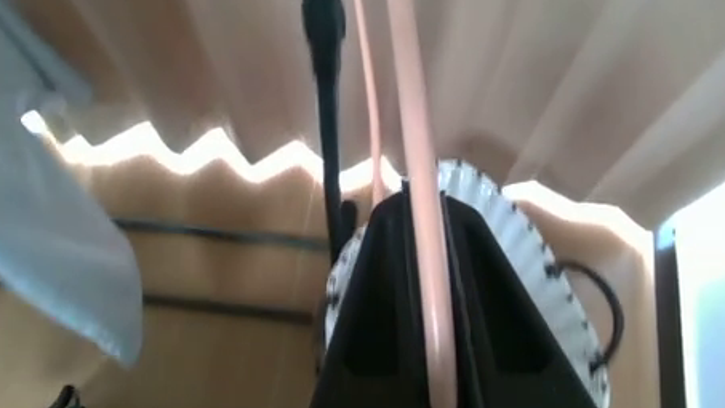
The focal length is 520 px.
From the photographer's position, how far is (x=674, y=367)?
0.992 metres

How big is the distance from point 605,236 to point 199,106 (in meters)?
0.919

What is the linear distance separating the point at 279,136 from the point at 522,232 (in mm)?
566

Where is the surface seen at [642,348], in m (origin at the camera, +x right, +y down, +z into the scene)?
(0.598, 0.308, 1.065)

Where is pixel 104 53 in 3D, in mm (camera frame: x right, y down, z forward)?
(-412, -240, 865)

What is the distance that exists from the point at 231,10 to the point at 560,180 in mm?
769

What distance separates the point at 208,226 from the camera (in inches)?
42.76

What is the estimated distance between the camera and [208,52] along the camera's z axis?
0.823m

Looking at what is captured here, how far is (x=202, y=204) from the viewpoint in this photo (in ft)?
3.620

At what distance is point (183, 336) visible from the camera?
1010mm

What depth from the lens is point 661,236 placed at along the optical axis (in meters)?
1.108

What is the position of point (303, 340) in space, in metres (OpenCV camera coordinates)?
(-0.116, 0.268, 1.015)

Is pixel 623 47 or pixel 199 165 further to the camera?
pixel 199 165

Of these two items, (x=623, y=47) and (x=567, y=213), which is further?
(x=567, y=213)

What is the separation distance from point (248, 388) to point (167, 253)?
31.7 cm

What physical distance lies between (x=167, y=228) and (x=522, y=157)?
746mm

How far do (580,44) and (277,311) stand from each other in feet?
2.332

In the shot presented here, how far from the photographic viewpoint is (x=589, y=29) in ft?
2.441

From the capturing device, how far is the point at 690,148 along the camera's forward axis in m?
0.952

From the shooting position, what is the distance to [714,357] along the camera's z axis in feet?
2.942

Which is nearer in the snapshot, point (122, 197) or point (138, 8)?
point (138, 8)
